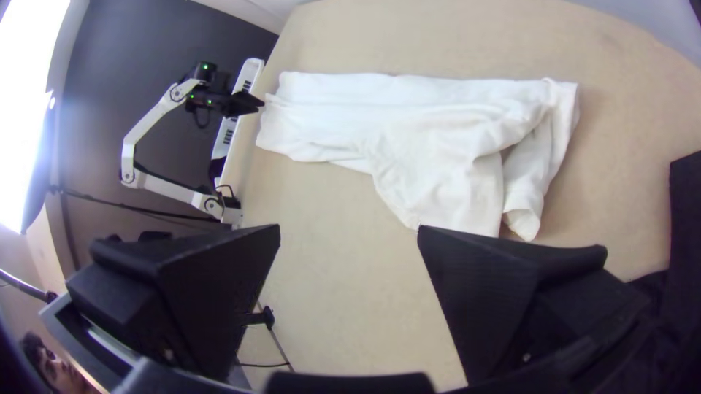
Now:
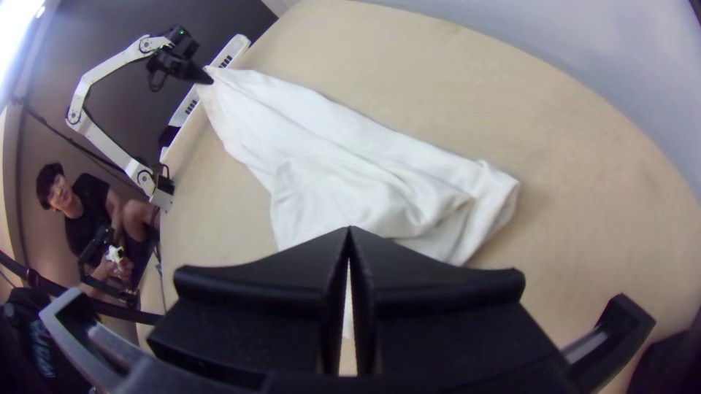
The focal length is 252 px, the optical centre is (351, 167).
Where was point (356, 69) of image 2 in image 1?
[366, 47]
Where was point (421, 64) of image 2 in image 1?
[412, 26]
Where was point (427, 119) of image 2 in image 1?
[429, 61]
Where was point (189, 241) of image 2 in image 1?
hidden
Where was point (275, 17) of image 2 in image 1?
[275, 35]
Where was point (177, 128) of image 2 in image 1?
[223, 158]
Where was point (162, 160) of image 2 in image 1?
[219, 186]
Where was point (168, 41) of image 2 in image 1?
[198, 81]
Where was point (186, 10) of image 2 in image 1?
[190, 57]
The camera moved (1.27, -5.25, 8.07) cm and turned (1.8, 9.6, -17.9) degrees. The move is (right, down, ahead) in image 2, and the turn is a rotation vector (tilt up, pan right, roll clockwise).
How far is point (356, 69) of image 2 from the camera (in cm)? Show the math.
Same point in image 1: (366, 47)
Lens distortion: too large to triangulate
Estimated depth ≈ 33.6 cm
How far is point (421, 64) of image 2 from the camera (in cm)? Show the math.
Same point in image 1: (412, 26)
Lens distortion: too large to triangulate
Estimated depth ≈ 27.8 cm
